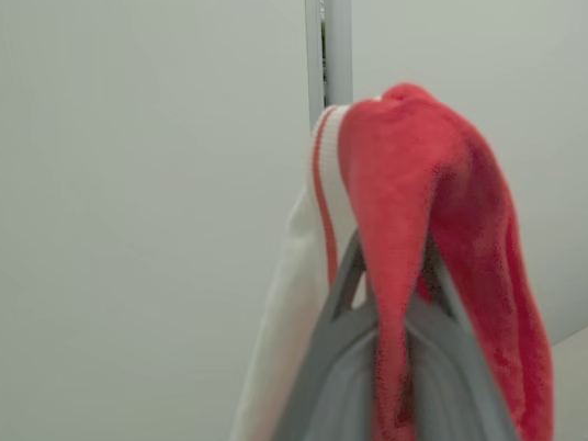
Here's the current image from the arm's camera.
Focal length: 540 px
distance between point 189,191 and point 258,104 (cm):
14
nearest to cam (point 161,422|point 102,142):
point 102,142
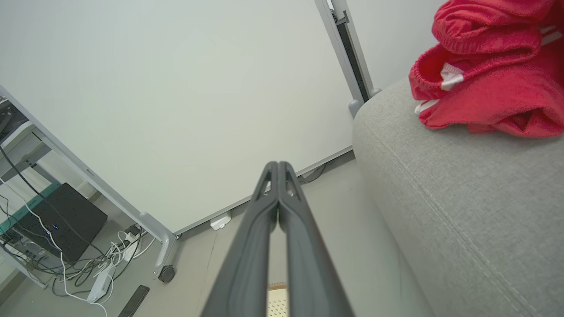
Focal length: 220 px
distance between point 41,234 and point 209,235 (cm):
137
nearest to cam (point 87,189|point 410,64):
point 410,64
